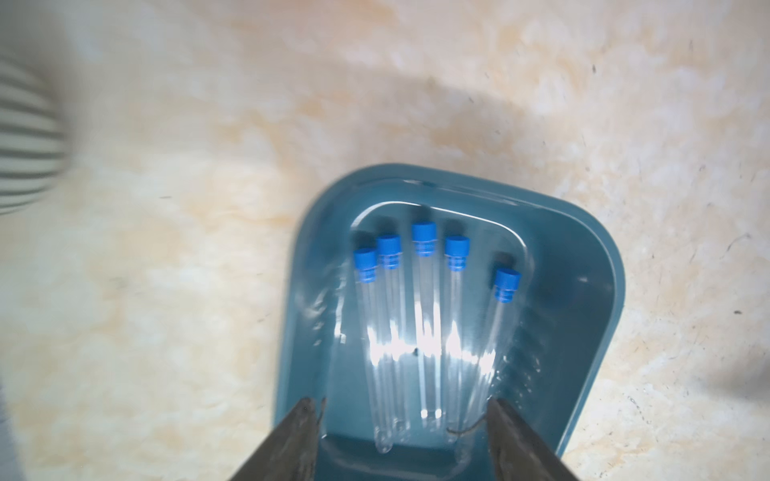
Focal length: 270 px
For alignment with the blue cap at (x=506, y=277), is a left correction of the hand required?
nope
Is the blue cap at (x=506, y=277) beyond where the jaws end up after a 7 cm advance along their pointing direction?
yep
